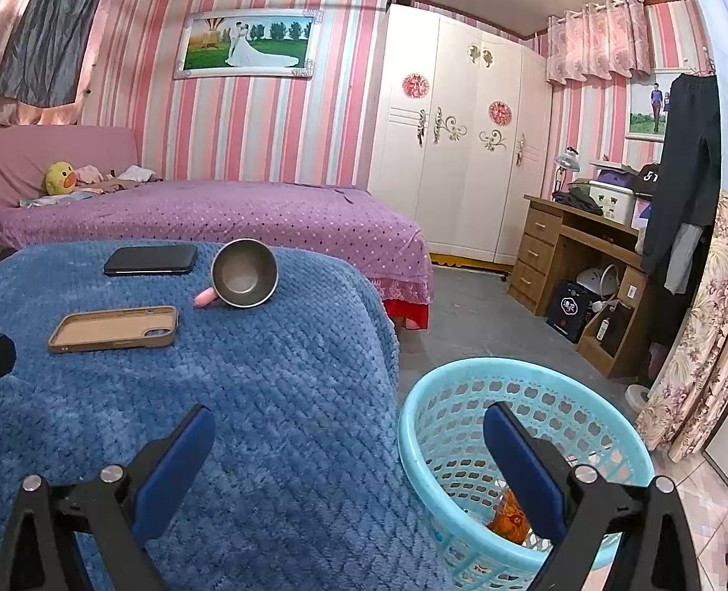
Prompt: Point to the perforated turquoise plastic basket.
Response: (452, 384)

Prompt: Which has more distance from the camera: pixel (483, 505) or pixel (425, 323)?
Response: Pixel (425, 323) sits farther back.

